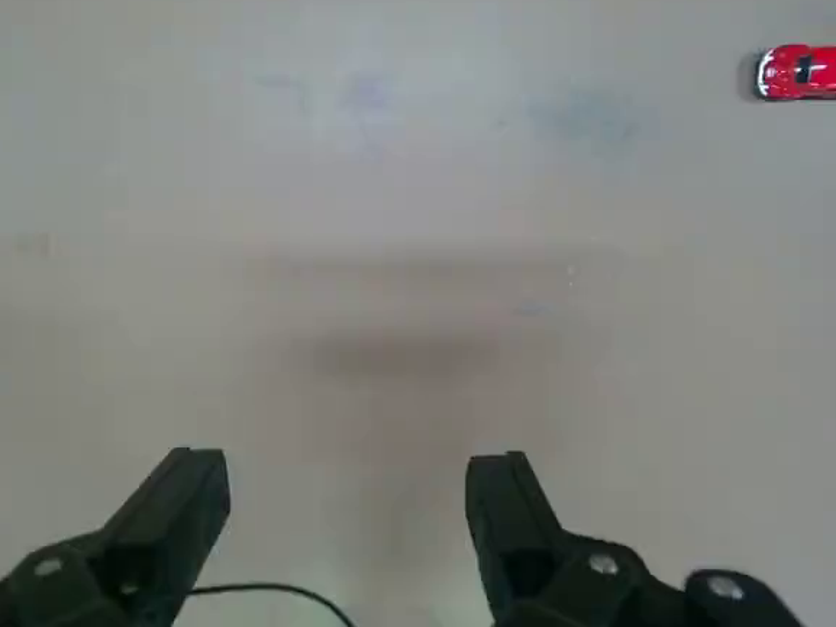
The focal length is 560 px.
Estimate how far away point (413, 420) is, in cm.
58.4
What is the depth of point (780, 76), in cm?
48.9
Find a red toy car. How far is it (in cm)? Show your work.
Position in the image: (793, 70)
Edge pixels: (801, 45), (801, 97)
Apparent size = 97 - 45 = 52 px
Physical size: about 4.4 cm
Depth = focal length * physical size / apparent size = 560 * 4.4 / 52 = 47.4 cm
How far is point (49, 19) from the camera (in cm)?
49.9
